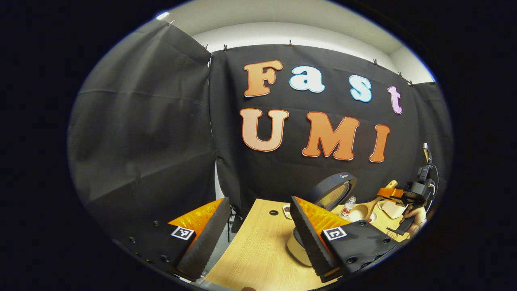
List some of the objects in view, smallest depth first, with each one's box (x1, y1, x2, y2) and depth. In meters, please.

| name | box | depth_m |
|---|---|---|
| clear plastic bottle | [340, 196, 356, 221] | 0.507 |
| blue letter | [290, 66, 325, 93] | 0.702 |
| orange letter | [302, 112, 359, 160] | 0.733 |
| orange letter | [244, 60, 283, 97] | 0.791 |
| orange letter | [240, 108, 289, 152] | 0.869 |

